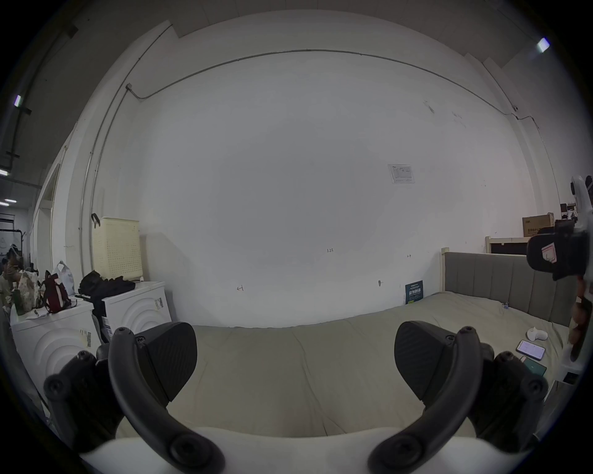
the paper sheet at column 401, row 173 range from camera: 1.170 m
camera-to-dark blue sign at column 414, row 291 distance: 1.126 m
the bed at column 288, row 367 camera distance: 0.611 m
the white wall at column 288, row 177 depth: 1.172 m
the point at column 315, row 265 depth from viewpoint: 1.144 m
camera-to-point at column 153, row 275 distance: 1.157 m
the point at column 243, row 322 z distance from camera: 1.127 m
